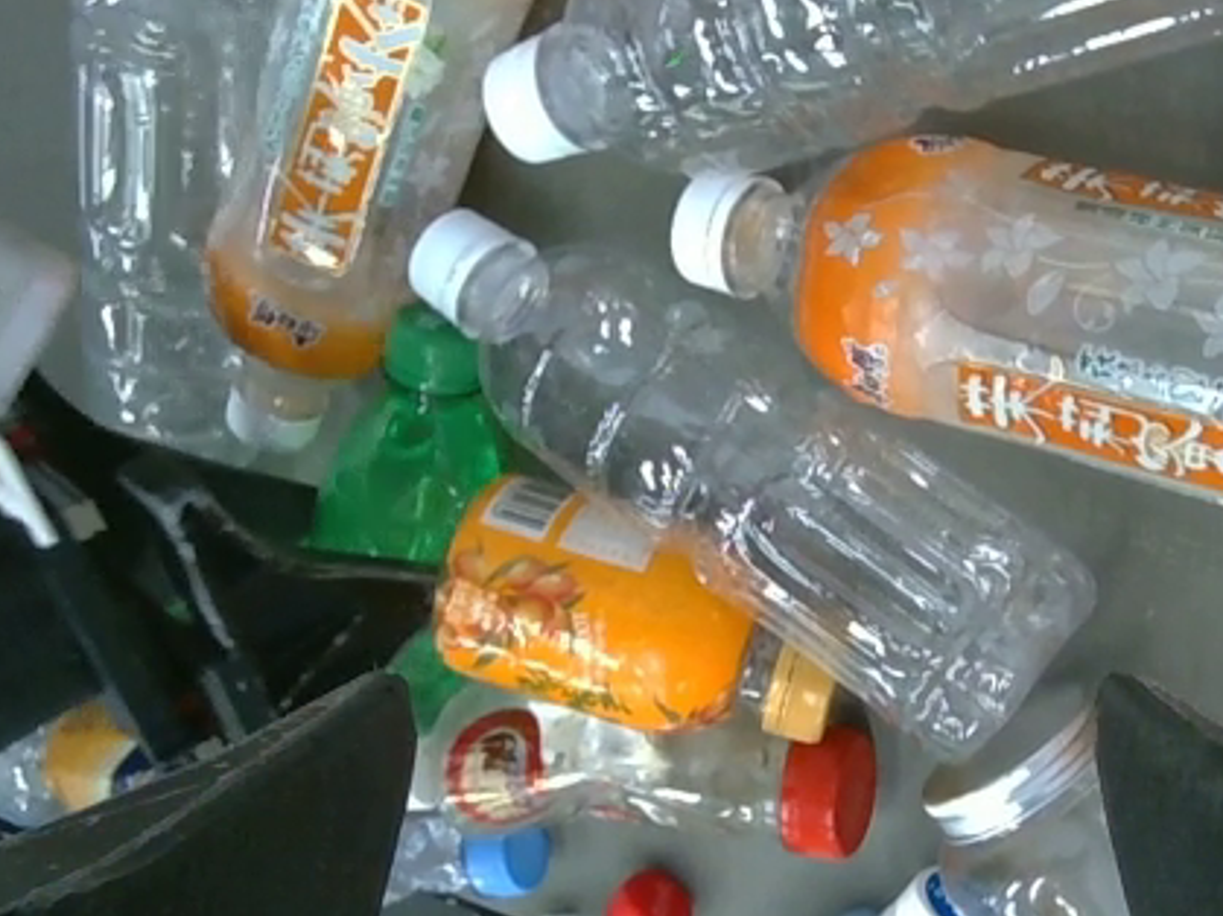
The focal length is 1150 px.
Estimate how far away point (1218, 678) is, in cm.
30.5
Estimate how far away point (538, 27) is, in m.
0.320
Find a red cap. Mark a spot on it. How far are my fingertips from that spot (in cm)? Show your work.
Where the fingertips would meet: at (753, 695), depth ≈ 14.9 cm
Red cap: at (830, 780), depth ≈ 34.1 cm
Ahead = object depth − fingertip depth = 34.1 − 14.9 = 19.2 cm
Right of the fingertips ≈ 1.8 cm
Down from the fingertips ≈ 5.1 cm
Straight-line distance = √(ahead² + right² + down²) = √(19.2² + 1.8² + 5.1²) = 19.9 cm
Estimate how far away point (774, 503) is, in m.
0.287
